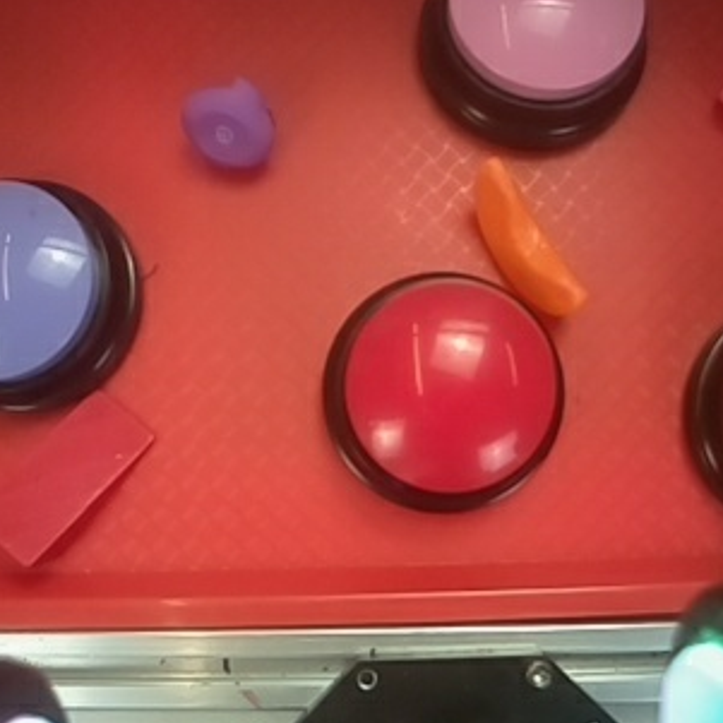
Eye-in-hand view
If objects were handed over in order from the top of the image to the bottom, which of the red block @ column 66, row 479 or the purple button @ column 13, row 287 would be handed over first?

The purple button

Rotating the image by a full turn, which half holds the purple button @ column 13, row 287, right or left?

Left

